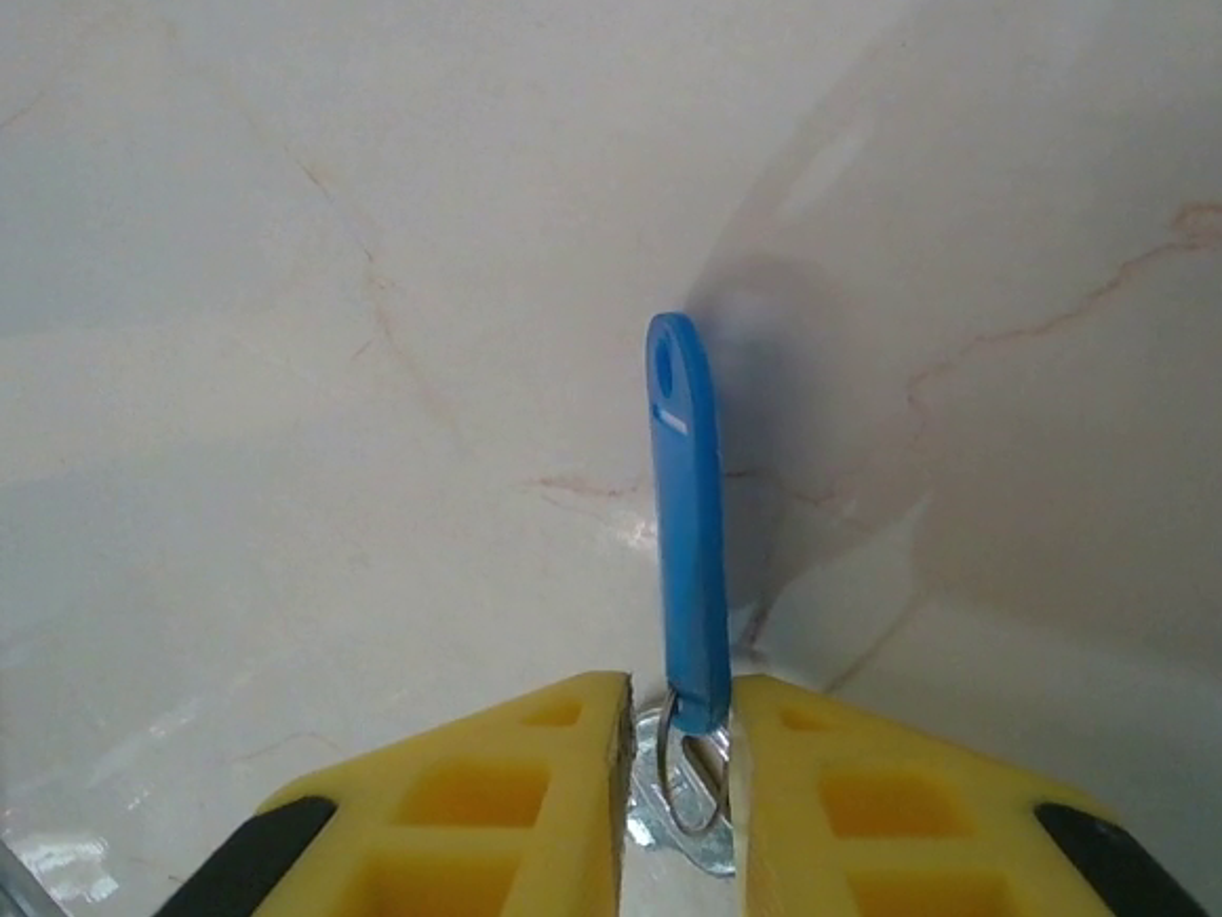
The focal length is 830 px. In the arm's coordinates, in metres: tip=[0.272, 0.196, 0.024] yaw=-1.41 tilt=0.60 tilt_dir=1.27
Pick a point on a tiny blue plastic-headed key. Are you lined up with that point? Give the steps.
Tiny blue plastic-headed key: pixel (681, 393)
Going straight down, the gripper lands at: (683, 709)
Error right in the image ≈ -0.001 m
Error up in the image ≈ 0.037 m
Image right, in the arm's axes = (cos(yaw), sin(yaw)) = (cos(-1.41), sin(-1.41)) = (0.160, -0.987)
Image up, in the arm's axes = (-sin(yaw), cos(yaw)) = (0.987, 0.160)
Move = error right · image right + error up · image up = -0.001 · (0.160, -0.987) + 0.037 · (0.987, 0.160) = (0.036, 0.007) m
Target = tip + move = (0.272, 0.196) + (0.036, 0.007) = (0.308, 0.203) m
Distance to move = √(0.036² + 0.007²) = 0.037 m
Lined up (within 0.02 m)? 0.037 ≥ 0.02, so no
